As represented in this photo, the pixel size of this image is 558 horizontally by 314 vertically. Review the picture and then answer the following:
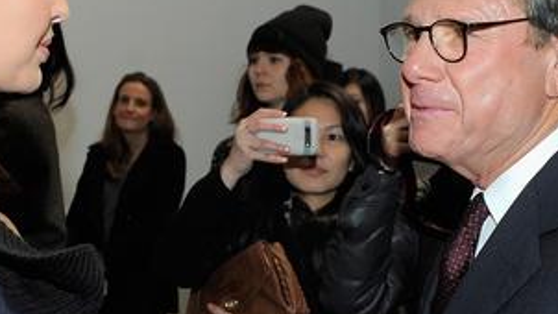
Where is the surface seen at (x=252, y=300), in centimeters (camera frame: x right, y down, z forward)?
(-7, 35, 303)

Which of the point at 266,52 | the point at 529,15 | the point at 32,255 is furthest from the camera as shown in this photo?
the point at 266,52

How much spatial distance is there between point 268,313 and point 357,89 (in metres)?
1.32

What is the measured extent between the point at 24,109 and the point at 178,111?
3.15 meters

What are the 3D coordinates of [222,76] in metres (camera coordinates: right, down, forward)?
(-0.28, -0.40, 6.18)

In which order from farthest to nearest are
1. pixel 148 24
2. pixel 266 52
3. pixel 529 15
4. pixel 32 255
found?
pixel 148 24, pixel 266 52, pixel 529 15, pixel 32 255

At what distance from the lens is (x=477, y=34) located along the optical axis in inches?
71.9

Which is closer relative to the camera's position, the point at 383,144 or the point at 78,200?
the point at 383,144

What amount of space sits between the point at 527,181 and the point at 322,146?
1477mm

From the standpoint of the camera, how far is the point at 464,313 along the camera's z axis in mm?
1678

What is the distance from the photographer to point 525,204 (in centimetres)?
170

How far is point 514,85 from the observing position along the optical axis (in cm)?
181

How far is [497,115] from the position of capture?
180 centimetres

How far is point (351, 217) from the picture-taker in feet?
9.26

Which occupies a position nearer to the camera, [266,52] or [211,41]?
[266,52]

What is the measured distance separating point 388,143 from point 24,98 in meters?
0.86

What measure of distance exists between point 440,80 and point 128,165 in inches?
137

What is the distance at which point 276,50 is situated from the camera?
14.9 feet

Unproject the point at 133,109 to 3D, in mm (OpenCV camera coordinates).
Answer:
(-620, -202, 5308)

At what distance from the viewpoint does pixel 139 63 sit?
585cm

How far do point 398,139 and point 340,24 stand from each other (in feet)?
13.4

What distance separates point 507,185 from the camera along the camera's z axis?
1.83 meters

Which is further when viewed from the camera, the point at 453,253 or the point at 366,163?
the point at 366,163
